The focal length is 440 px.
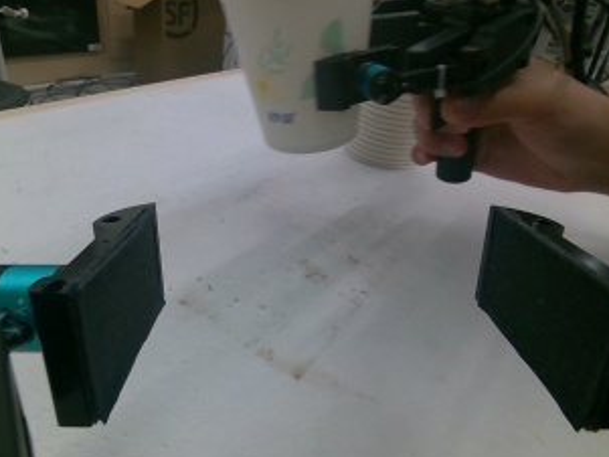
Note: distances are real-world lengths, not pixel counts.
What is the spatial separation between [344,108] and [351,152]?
217mm

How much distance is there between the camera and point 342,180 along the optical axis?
37.3 cm

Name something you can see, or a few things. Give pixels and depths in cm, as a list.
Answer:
- held cup [298,65]: 20.2 cm

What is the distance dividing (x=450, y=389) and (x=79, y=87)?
2.673m

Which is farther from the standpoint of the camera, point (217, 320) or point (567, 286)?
point (217, 320)

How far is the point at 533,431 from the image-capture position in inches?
7.50

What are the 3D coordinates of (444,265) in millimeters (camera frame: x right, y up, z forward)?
(89, -24, 287)

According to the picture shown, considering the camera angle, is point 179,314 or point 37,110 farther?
point 37,110

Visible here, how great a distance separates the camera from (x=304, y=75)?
205 mm

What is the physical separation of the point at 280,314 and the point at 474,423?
9.9 cm

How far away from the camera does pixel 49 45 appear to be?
2.292 meters

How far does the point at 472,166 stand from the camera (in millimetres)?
293

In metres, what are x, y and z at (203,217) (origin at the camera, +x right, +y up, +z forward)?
(-0.068, 0.008, 0.292)

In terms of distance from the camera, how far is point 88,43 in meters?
2.455

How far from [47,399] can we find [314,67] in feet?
0.585

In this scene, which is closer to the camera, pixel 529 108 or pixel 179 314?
pixel 179 314

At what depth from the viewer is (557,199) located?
1.336 feet

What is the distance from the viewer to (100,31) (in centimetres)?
247.8
